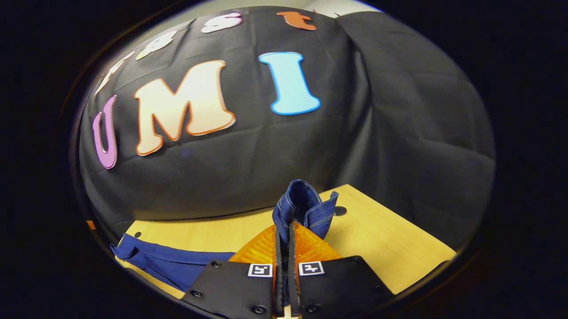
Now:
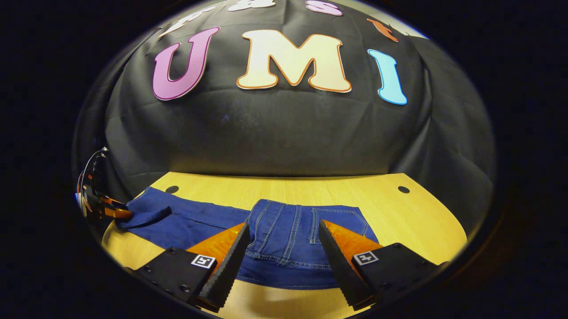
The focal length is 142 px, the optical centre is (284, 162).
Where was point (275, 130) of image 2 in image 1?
[177, 183]
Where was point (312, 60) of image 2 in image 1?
[188, 103]
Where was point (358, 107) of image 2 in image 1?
[249, 137]
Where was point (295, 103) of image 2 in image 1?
[183, 157]
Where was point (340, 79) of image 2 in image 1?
[220, 112]
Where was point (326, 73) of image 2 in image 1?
[204, 113]
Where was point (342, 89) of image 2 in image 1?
[224, 125]
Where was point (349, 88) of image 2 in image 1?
[231, 120]
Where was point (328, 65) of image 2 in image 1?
[205, 101]
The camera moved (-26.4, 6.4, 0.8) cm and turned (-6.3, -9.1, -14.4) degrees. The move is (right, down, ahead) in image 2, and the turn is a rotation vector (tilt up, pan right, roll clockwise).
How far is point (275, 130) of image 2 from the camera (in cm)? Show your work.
Match in image 1: (177, 183)
Lens distortion: too large to triangulate
Estimated depth: about 40.6 cm
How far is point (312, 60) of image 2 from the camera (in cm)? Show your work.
Match in image 1: (188, 103)
Lens distortion: too large to triangulate
Estimated depth: about 31.8 cm
